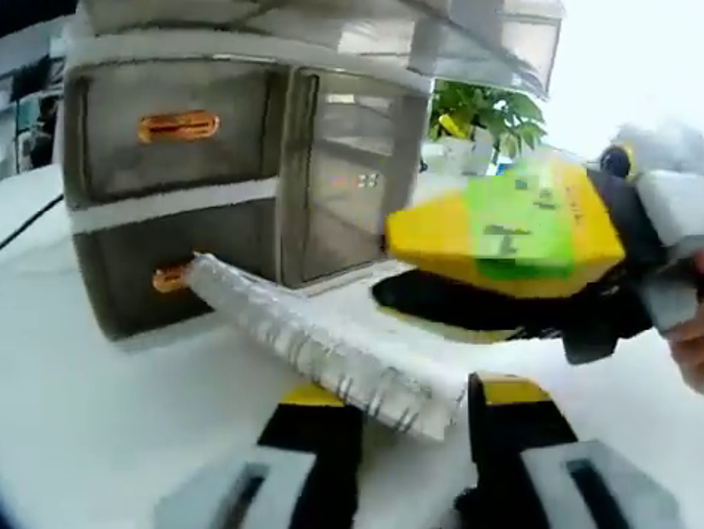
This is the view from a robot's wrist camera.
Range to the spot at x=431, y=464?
Around 10.4 cm

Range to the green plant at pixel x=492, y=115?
Around 62.6 cm

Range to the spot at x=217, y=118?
Around 12.1 cm

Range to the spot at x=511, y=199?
Around 6.0 cm

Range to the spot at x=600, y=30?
Around 114.7 cm

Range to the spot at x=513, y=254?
Around 5.6 cm

